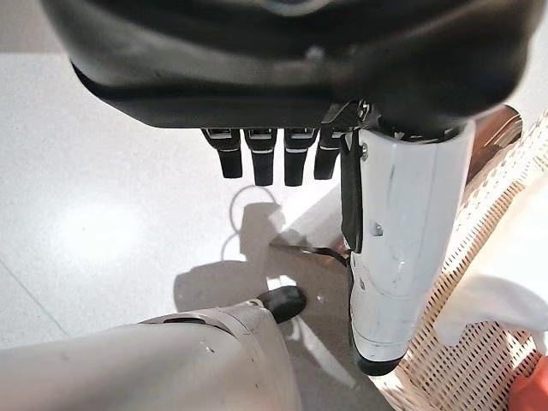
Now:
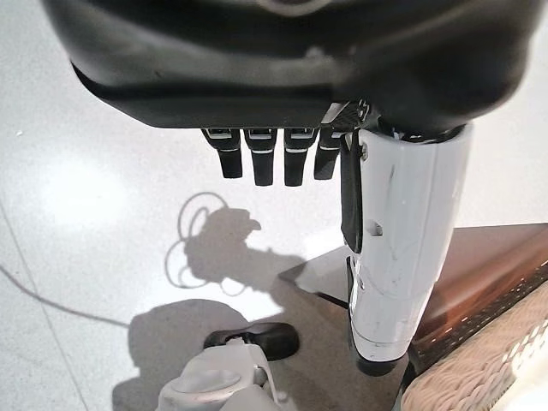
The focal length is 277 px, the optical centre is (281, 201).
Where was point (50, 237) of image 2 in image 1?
[52, 281]
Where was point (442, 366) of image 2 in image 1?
hidden
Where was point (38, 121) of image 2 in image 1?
[3, 182]
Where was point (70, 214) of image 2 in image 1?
[62, 255]
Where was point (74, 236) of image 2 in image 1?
[73, 273]
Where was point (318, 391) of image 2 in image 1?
[337, 337]
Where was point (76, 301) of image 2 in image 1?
[95, 327]
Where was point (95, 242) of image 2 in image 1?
[93, 272]
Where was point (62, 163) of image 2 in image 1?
[38, 212]
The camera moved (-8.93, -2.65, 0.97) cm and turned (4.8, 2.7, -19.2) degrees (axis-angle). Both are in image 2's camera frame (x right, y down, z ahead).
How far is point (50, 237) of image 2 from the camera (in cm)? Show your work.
Match in image 1: (52, 281)
Lens distortion: small
Without the rotation = (52, 281) rotated by (-4.8, -2.7, 19.2) degrees = (7, 222)
Disparity in x = 7 - 50 = -43 px
Pixels from centre = 7 - 281 = -274 px
Depth = (focal length * move right - pixels from centre * move ahead) / disparity = (277 * (-8.93) - (-274) * 0.97) / (-43) = (-2473.61 - (-265.78)) / (-43) = -2207.83 / (-43) = 51.3 cm
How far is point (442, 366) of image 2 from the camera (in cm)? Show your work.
Match in image 1: hidden, so can't triangulate
Depth by eye ~ 24.4 cm
